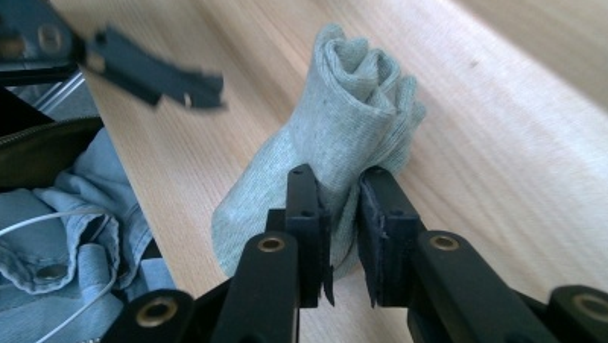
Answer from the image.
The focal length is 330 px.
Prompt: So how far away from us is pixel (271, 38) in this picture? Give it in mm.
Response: 165 millimetres.

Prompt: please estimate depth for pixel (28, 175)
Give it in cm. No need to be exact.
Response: 27 centimetres.

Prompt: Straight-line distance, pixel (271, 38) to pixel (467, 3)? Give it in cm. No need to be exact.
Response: 9 centimetres.

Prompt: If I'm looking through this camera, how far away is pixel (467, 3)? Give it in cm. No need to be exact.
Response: 14 centimetres.

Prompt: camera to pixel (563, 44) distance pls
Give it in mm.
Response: 120 millimetres.

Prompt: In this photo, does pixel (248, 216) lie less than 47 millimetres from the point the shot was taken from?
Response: No.

